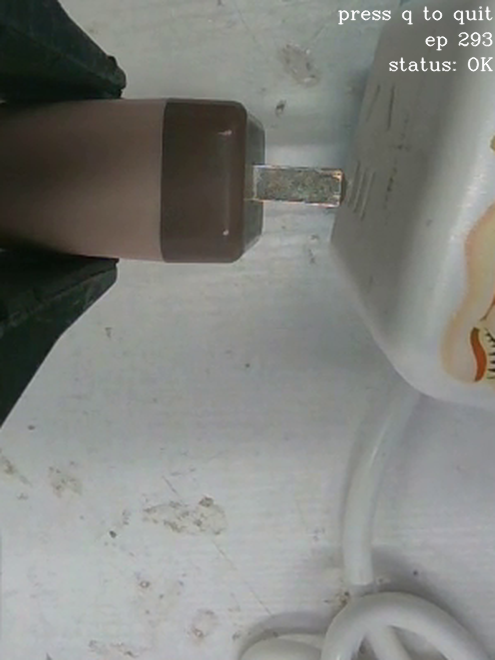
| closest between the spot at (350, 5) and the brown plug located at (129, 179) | the brown plug located at (129, 179) |
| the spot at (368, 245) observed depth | 107 mm |
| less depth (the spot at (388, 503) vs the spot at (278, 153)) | the spot at (278, 153) |
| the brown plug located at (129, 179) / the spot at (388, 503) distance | 126 mm |
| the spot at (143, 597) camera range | 214 mm |
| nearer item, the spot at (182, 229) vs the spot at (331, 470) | the spot at (182, 229) |
